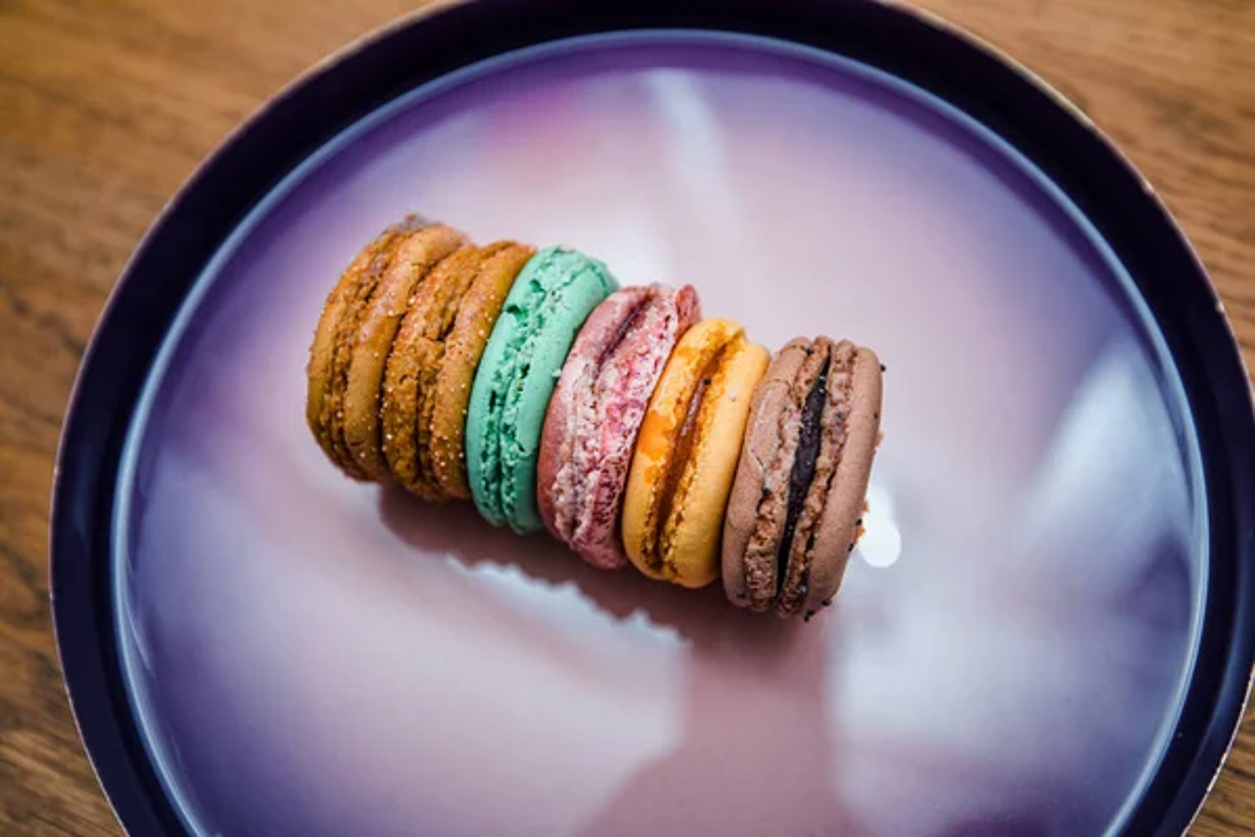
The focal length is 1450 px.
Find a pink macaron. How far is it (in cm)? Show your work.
Position in the image: (605, 415)
Edges: (565, 543), (645, 287)
Size in the image = sqrt((645 - 565)^2 + (543 - 287)^2) = 268 px
Physical size ≈ 4.2 cm
Depth = focal length * physical size / size in the image = 1450 * 4.2 / 268 = 22.7 cm
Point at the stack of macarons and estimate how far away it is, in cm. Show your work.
Position in the image: (599, 413)
Edges: (323, 321), (862, 505)
Size in the image = sqrt((862 - 323)^2 + (505 - 321)^2) = 570 px
Physical size ≈ 9.1 cm
Depth = focal length * physical size / size in the image = 1450 * 9.1 / 570 = 23.1 cm
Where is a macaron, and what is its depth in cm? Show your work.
Position in the image: (526, 379)
Edges: (486, 517), (563, 247)
Size in the image = sqrt((563 - 486)^2 + (517 - 247)^2) = 281 px
Physical size ≈ 4.5 cm
Depth = focal length * physical size / size in the image = 1450 * 4.5 / 281 = 23.2 cm
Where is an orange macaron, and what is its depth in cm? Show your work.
Position in the image: (691, 455)
Edges: (659, 578), (724, 321)
Size in the image = sqrt((724 - 659)^2 + (578 - 321)^2) = 265 px
Physical size ≈ 4.2 cm
Depth = focal length * physical size / size in the image = 1450 * 4.2 / 265 = 23.0 cm
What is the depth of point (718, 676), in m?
0.249
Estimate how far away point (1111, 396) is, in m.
0.256
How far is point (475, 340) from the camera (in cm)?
23.2
